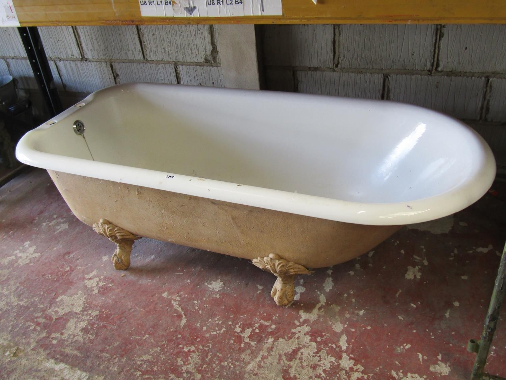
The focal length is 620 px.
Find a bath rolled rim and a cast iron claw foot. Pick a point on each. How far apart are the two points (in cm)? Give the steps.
Bath rolled rim: at (263, 193), depth ≈ 178.3 cm
Cast iron claw foot: at (282, 275), depth ≈ 206.8 cm
Gap across the image ≈ 28.4 cm
Depth gap = 206.8 - 178.3 = 28.5 cm
Distance = sqrt(gap across the image^2 + depth gap^2) = sqrt(28.4^2 + 28.5^2) = 40.2 cm
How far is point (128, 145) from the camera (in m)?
2.621
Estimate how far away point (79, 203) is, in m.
2.221
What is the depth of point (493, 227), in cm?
237.8
